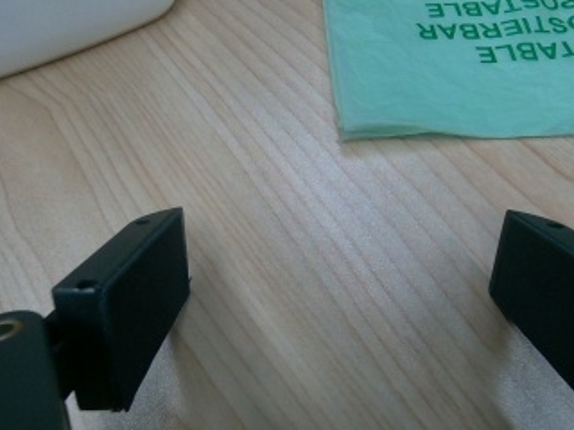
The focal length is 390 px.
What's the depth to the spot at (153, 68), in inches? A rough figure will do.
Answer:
Looks like 6 in.
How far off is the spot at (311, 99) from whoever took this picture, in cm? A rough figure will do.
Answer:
About 13 cm from the camera.
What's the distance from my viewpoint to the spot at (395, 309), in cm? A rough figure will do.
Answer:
It's 10 cm away.
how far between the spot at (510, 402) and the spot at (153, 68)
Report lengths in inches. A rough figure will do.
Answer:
6 in
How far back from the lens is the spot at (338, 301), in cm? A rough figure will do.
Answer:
The camera is 10 cm from the spot at (338, 301).
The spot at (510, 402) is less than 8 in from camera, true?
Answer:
yes
